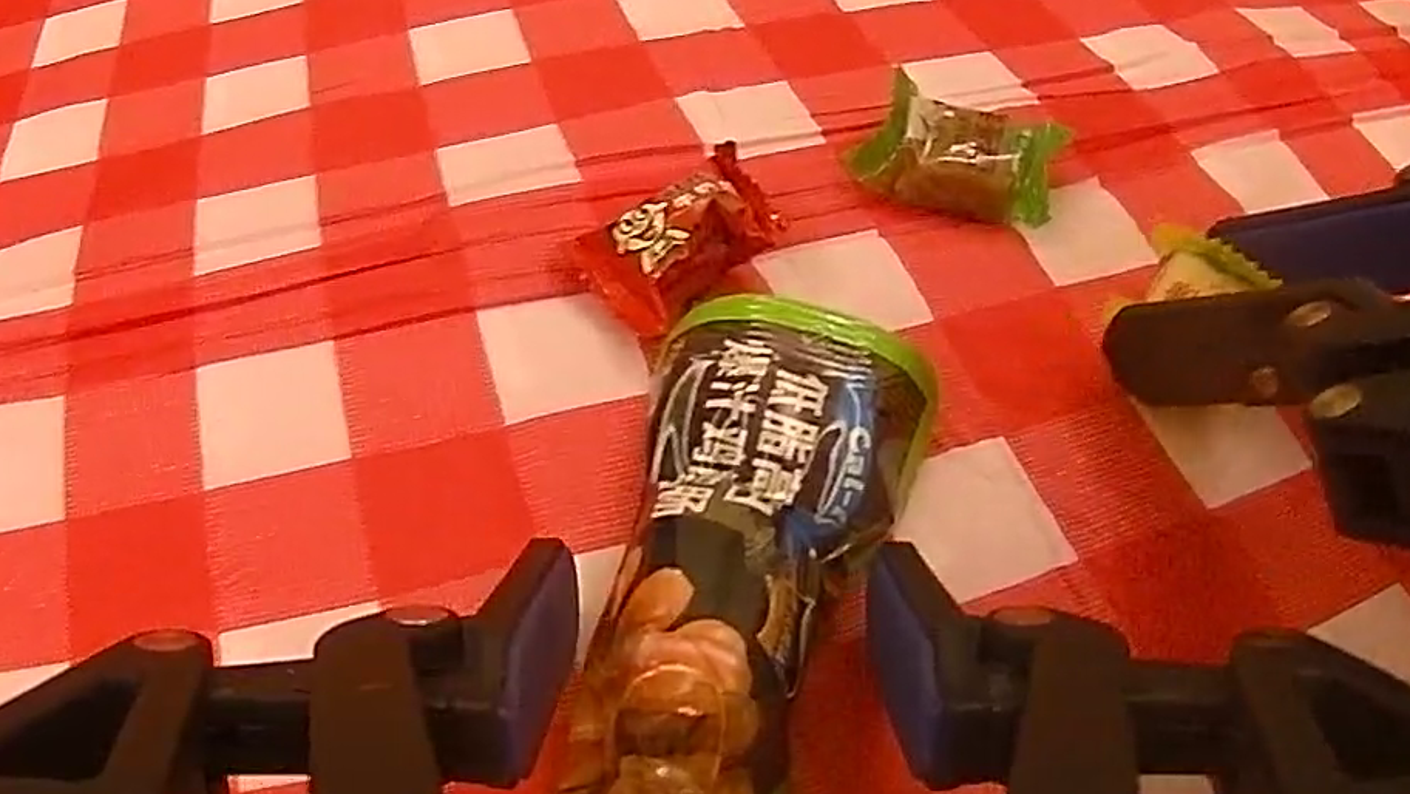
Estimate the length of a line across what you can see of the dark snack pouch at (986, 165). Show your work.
True span ≈ 3.7 cm
Opposite edges: (879, 128), (1048, 186)
Apparent span = √((1048 − 879)² + (186 − 128)²) = 179 px
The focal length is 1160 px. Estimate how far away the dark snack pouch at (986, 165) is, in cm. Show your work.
Depth = focal length × true span ÷ apparent span = 1160 × 3.7 ÷ 179 = 24.0 cm
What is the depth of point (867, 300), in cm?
21.7
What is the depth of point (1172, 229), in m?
0.233
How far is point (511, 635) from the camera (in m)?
0.110
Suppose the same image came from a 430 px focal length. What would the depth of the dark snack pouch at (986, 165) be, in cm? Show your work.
Depth = focal length × true span ÷ apparent span = 430 × 3.7 ÷ 179 = 8.9 cm
